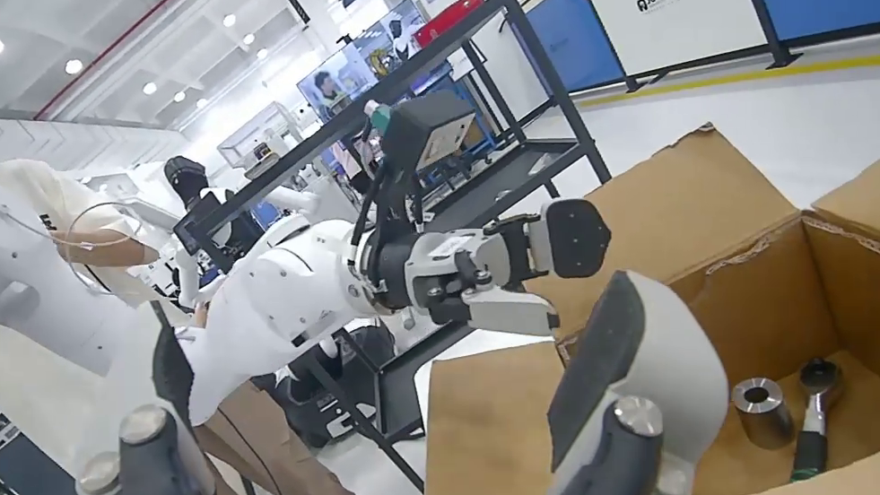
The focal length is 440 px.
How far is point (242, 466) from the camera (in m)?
0.892
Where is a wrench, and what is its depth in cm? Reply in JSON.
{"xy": [815, 421], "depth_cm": 34.4}
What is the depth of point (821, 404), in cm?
35.2
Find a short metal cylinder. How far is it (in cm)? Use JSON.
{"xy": [762, 412], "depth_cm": 35.4}
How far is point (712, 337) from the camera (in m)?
0.404
